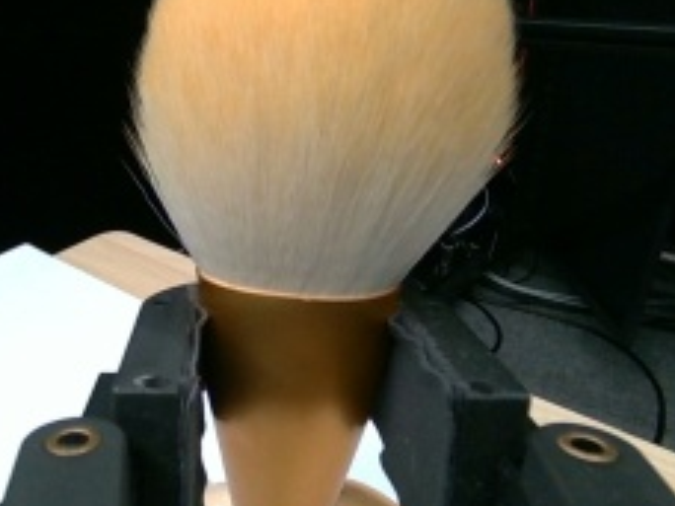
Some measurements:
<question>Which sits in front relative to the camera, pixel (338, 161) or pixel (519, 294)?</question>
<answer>pixel (338, 161)</answer>
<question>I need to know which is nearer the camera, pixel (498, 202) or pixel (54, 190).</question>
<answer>pixel (54, 190)</answer>
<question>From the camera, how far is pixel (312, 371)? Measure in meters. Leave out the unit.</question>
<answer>0.085</answer>
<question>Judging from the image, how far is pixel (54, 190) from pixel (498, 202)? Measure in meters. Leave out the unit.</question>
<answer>1.025</answer>
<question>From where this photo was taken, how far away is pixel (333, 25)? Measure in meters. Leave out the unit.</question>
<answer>0.064</answer>
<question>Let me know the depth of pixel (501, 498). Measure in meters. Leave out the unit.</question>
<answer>0.073</answer>
